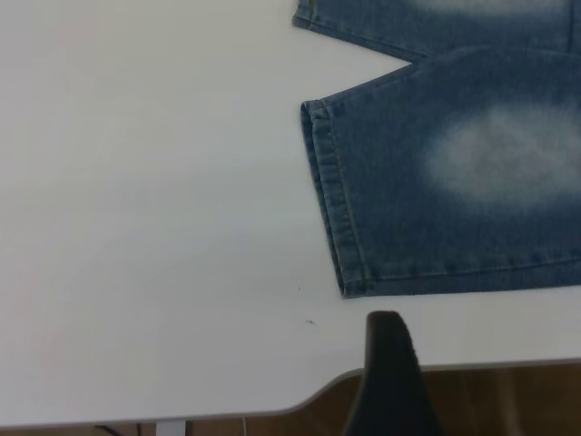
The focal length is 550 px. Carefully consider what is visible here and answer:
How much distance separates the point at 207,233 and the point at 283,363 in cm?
11.2

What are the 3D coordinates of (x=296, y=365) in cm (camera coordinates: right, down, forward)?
(0.0, 9.3, 36.7)

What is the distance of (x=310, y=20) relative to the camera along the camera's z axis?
479mm

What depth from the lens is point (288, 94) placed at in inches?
18.28

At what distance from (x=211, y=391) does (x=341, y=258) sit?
0.127 m

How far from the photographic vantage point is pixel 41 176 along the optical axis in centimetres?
43.6

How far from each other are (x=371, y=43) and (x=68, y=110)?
0.258m

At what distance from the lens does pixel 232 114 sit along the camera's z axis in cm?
45.7

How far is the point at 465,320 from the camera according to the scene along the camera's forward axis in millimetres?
379

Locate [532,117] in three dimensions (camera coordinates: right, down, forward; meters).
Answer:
(0.187, -0.085, 0.446)

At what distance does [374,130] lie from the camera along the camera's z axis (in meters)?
0.443

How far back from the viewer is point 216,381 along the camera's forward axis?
1.188 ft

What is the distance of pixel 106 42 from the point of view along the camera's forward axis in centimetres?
48.3

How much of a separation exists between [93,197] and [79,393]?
0.147 meters

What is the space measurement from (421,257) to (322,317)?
8.4 centimetres

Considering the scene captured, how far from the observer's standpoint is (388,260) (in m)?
0.398

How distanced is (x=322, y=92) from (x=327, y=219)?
0.118 m

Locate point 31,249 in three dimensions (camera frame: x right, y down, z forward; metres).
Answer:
(-0.192, 0.018, 0.407)
